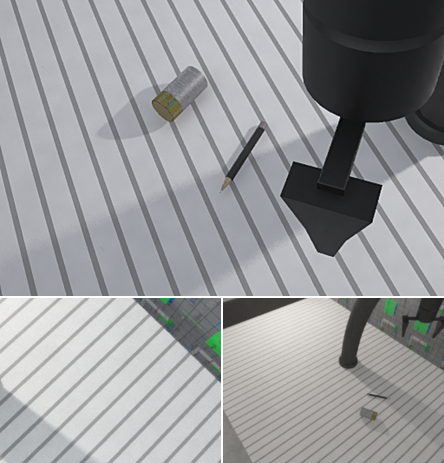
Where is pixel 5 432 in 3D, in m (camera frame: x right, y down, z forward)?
(-0.167, 0.082, 0.361)

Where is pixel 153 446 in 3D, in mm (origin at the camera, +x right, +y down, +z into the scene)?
(70, 108, 369)

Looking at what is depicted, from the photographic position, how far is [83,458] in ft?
1.183

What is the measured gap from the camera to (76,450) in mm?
362

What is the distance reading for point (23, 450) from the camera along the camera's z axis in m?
0.358

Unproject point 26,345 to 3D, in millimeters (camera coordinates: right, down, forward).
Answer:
(-140, -58, 385)

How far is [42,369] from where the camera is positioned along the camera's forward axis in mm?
380

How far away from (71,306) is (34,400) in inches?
6.71

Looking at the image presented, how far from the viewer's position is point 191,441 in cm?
37.3

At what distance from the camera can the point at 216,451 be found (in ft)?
1.223

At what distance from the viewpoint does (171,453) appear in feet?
1.209

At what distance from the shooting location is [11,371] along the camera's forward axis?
0.377 m

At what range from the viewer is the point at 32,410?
0.369 meters
